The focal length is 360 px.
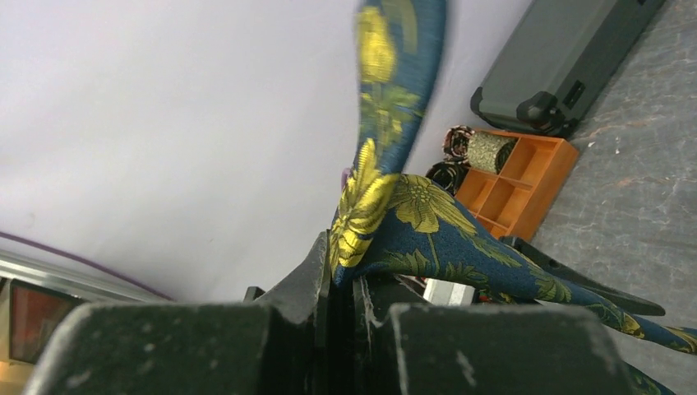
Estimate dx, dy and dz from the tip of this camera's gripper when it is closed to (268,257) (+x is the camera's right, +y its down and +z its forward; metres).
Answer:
(-0.167, 0.110, 0.613)

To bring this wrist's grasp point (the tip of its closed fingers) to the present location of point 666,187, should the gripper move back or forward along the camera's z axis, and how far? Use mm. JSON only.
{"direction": "forward", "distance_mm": 321}

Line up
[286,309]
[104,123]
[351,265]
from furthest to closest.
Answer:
1. [104,123]
2. [351,265]
3. [286,309]

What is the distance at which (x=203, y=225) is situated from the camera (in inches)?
27.64

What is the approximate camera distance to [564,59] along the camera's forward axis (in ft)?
1.919

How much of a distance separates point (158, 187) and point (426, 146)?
0.557 metres

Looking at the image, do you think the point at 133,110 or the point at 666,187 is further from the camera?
the point at 133,110

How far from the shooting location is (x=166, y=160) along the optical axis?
25.60 inches

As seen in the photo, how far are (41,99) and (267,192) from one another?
39.7cm

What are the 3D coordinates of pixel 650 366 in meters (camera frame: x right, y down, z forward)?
(0.352, 0.194, 0.409)

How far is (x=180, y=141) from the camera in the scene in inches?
25.47

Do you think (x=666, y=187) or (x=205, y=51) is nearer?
(x=666, y=187)

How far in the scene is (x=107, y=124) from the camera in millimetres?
608

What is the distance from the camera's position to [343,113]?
719mm

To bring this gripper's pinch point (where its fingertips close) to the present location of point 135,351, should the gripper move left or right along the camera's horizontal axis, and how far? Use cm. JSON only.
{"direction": "left", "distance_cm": 1.7}

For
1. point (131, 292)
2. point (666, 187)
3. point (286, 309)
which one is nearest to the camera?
point (286, 309)

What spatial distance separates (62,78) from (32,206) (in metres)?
0.229

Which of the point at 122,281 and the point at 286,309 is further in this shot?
the point at 122,281

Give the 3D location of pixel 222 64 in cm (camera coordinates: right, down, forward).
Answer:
(-22.1, -23.8, 62.8)

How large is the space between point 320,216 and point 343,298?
2.242ft

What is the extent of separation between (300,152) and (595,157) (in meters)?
0.518

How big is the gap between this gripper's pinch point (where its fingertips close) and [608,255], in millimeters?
509

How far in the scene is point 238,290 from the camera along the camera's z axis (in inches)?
30.39

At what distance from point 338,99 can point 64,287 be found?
61.4cm

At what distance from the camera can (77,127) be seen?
598mm

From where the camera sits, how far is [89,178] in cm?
62.5

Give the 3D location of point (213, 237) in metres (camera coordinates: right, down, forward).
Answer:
(-0.269, 0.078, 0.715)
